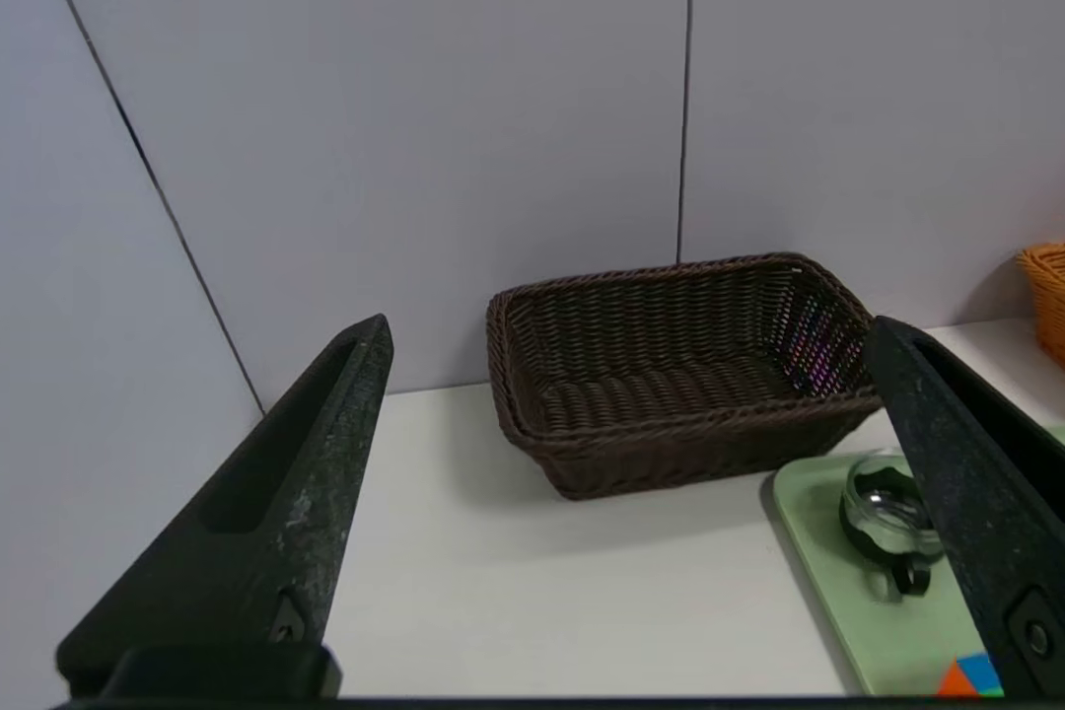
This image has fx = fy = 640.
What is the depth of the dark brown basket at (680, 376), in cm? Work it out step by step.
Physical size ≈ 18.7 cm
Edges: (669, 266), (698, 480)
Size in pixels = √((698 - 669)² + (480 - 266)²) = 216 px
Depth = focal length · physical size / size in pixels = 640 · 18.7 / 216 = 55.4 cm
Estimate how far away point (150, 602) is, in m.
0.06
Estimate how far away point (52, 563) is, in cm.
34.2
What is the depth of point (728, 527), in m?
0.47
